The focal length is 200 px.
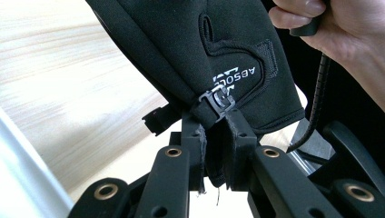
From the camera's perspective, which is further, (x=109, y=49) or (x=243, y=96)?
(x=109, y=49)

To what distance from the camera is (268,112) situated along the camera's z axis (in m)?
0.126

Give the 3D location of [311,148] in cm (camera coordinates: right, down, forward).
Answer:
(84.1, 27.8, 138.2)

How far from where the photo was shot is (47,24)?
0.835 ft

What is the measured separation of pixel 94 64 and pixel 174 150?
0.780 feet

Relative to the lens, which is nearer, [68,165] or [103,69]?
[68,165]

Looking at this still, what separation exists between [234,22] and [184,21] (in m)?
0.029

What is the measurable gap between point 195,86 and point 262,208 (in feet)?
0.184

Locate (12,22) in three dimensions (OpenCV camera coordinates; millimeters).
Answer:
(-215, -104, 234)

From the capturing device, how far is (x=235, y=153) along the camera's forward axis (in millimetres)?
78

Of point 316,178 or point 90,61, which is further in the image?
point 316,178

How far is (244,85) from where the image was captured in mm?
113

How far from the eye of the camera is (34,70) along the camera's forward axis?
222 millimetres

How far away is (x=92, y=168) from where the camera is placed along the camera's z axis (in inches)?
8.11

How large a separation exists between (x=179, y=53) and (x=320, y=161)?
1417 millimetres

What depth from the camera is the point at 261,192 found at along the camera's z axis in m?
0.070

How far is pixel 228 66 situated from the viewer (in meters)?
0.105

